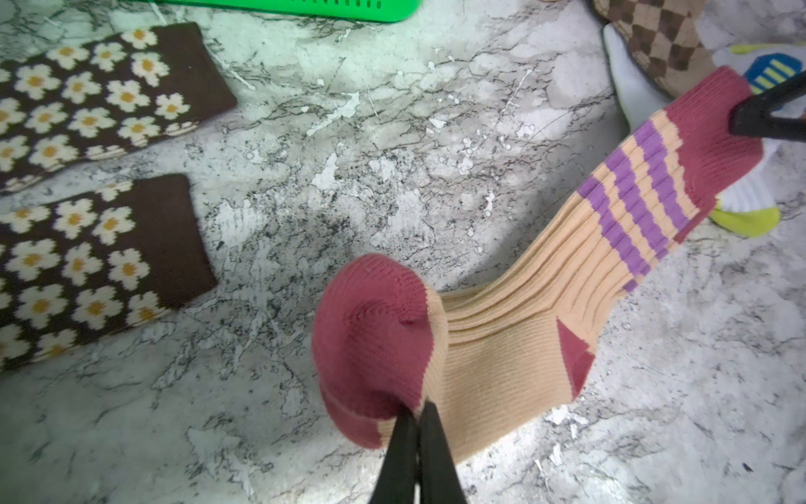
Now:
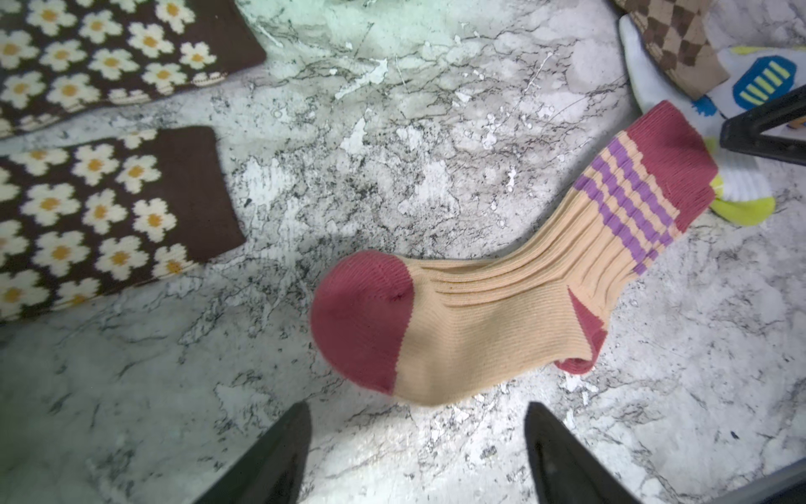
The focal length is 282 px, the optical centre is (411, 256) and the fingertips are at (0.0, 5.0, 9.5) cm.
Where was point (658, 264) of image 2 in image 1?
[653, 283]
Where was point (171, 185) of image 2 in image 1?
[144, 234]
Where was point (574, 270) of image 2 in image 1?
[564, 297]
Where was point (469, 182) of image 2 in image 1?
[444, 210]
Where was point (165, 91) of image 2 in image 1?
[139, 143]
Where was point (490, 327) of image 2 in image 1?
[480, 370]
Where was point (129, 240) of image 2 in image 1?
[104, 289]
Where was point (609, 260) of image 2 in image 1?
[601, 278]
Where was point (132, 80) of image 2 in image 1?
[108, 136]
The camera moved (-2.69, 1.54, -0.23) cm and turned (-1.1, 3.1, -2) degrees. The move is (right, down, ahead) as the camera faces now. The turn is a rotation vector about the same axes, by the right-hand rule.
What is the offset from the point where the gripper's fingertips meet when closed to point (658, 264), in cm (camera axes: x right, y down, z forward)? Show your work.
Same point in image 1: (653, 283)
Lens distortion: small
Corrected for the turn = (653, 283) rotated by (1.1, -3.1, 2) degrees = (626, 284)
Parallax in x = 626 − 658 = -32 px
Pixels from centre = 626 − 411 = 215 px
Depth = (focal length × move right − pixels from centre × move ahead) ÷ parallax = (282 × (-2.69) − 215 × (-0.23)) ÷ (-32) = (-758.58 − (-49.45)) ÷ (-32) = -709.13 ÷ (-32) = 22.2 cm
Right of the camera = (x − centre x) × depth ÷ focal length = (658 − 411) × 22.2 ÷ 282 = 19.4 cm
Down from the camera = (y − centre y) × depth ÷ focal length = (264 − 256) × 22.2 ÷ 282 = 0.6 cm
Offset = (right, down, depth) − fingertips = (19.4, 0.6, 22.2) − (0.0, 5.0, 9.5) = (19.4, -4.4, 12.7) cm
Would closing now pinch that exact spot? no
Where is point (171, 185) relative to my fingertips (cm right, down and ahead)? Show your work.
Same point in image 1: (144, 234)
Lens distortion: small
Corrected for the turn = (144, 234) rotated by (1.1, -3.1, 2) degrees = (114, 217)
Parallax in x = 114 − 171 = -57 px
Pixels from centre = 114 − 411 = -297 px
Depth = (focal length × move right − pixels from centre × move ahead) ÷ parallax = (282 × (-2.69) − (-297) × (-0.23)) ÷ (-57) = (-758.58 − 68.31) ÷ (-57) = -826.89 ÷ (-57) = 14.5 cm
Right of the camera ≈ -12.4 cm
Down from the camera ≈ -3.4 cm
Offset = (right, down, depth) − fingertips = (-12.4, -3.4, 14.5) − (0.0, 5.0, 9.5) = (-12.4, -8.4, 5.0) cm
Would closing now pinch that exact spot? no
